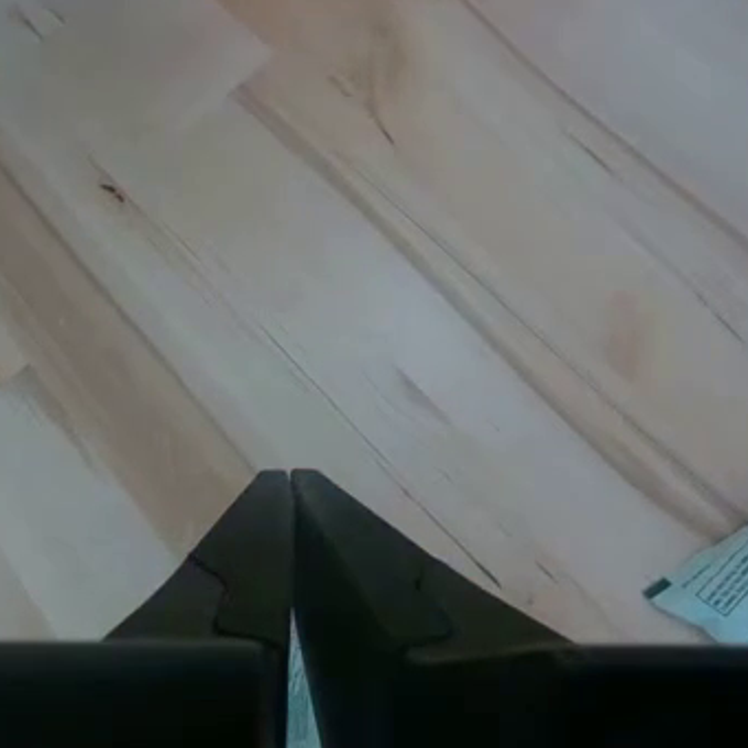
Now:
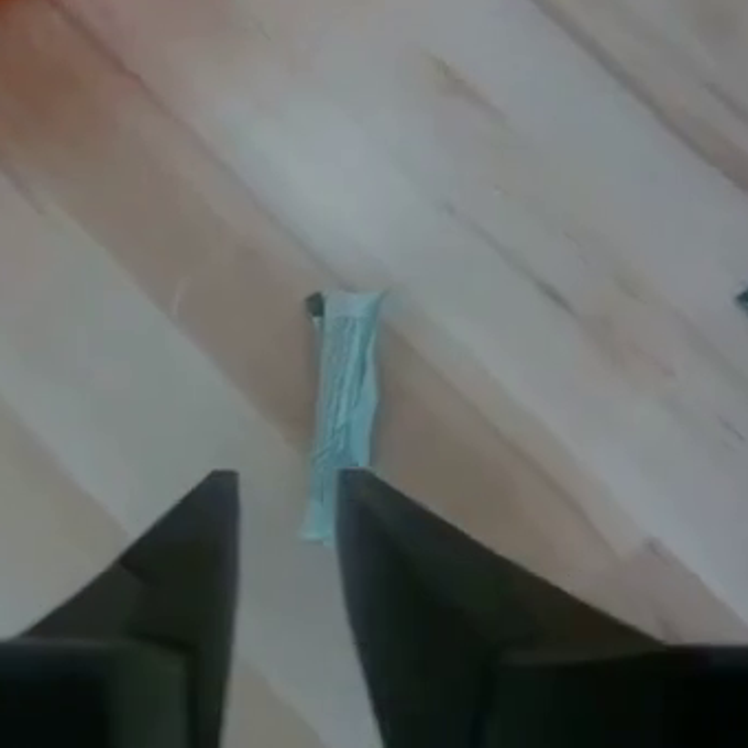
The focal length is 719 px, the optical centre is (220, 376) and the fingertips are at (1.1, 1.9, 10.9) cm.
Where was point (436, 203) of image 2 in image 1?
[395, 486]
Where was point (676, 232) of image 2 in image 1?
[592, 529]
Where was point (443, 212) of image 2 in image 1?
[399, 494]
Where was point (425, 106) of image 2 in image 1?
[389, 407]
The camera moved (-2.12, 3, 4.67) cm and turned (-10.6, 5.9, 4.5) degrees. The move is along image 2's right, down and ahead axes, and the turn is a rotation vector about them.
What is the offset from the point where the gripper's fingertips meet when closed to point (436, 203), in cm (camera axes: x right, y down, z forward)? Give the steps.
In image 1: (395, 486)
Lens distortion: small
With the camera's turn undone = (395, 486) rotated by (10.6, -5.9, -4.5) degrees = (320, 341)
Shift in y = 341 - 203 = 138 px
Pixels from centre = 341 - 376 = -35 px
Depth = (focal length · move down - pixels from centre · move ahead) / shift = (719 · 3 - (-35) · 4.67) / 138 = (2157 - (-163.45)) / 138 = 2320.45 / 138 = 16.8 cm
Right of the camera = (x - centre x) · depth / focal length = (436 - 220) · 16.8 / 719 = 5.0 cm
Down from the camera = (y - centre y) · depth / focal length = (203 - 376) · 16.8 / 719 = -4.0 cm
From the fingertips = (right, down, depth) - fingertips = (5.0, -4.0, 16.8) - (1.1, 1.9, 10.9) = (3.9, -5.9, 5.9) cm
Would closing now pinch that exact spot? no
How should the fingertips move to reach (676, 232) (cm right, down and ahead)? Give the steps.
In image 1: (592, 529)
Lens distortion: small
With the camera's turn undone = (592, 529) rotated by (10.6, -5.9, -4.5) degrees = (502, 365)
Shift in x = 502 - 676 = -174 px
Pixels from centre = 502 - 220 = 282 px
Depth = (focal length · move right - pixels from centre · move ahead) / shift = (719 · (-2.12) - 282 · 4.67) / (-174) = (-1524.28 - 1316.94) / (-174) = -2841.22 / (-174) = 16.3 cm
Right of the camera ≈ 10.5 cm
Down from the camera ≈ -3.3 cm
From the fingertips = (right, down, depth) - fingertips = (10.5, -3.3, 16.3) - (1.1, 1.9, 10.9) = (9.4, -5.2, 5.4) cm
Would closing now pinch that exact spot? no
